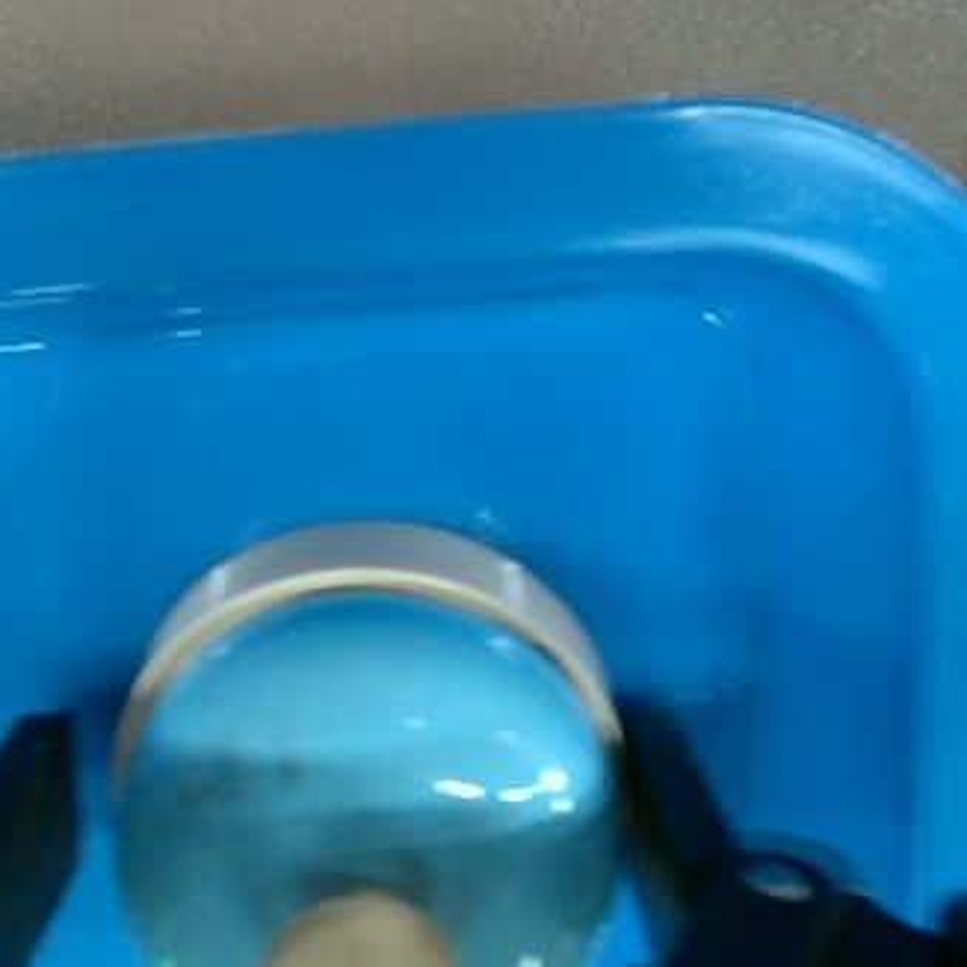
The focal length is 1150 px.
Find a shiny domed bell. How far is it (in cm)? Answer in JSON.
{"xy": [362, 788], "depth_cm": 12.0}
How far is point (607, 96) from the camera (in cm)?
13.4
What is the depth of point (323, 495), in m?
0.14
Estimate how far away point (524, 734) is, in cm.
12.4
